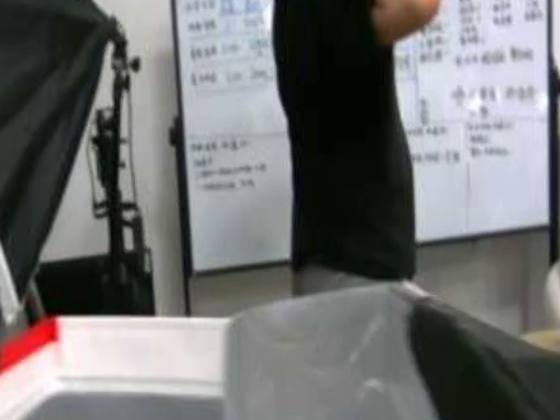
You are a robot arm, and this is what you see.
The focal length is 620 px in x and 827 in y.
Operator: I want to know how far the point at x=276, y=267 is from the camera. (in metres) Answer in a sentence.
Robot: The point at x=276, y=267 lies at roughly 2.365 metres from the camera.
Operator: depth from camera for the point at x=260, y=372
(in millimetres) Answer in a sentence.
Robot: The point at x=260, y=372 is at a depth of 313 millimetres.
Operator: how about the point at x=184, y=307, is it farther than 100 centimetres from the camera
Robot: Yes
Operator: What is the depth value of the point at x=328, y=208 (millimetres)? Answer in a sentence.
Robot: In this image, the depth of the point at x=328, y=208 is roughly 1452 millimetres.
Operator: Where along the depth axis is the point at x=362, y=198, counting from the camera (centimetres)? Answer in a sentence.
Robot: In camera coordinates, the point at x=362, y=198 has a depth of 142.6 centimetres.
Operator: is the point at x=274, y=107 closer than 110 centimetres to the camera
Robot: No
